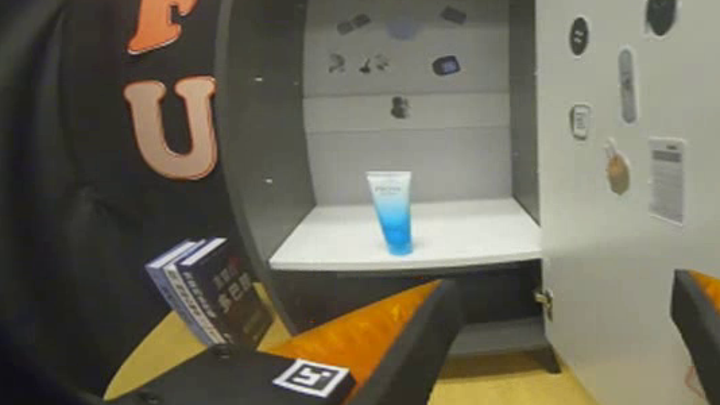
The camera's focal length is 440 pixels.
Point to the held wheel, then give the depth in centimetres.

Not found.

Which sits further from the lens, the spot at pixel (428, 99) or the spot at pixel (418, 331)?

spot at pixel (428, 99)

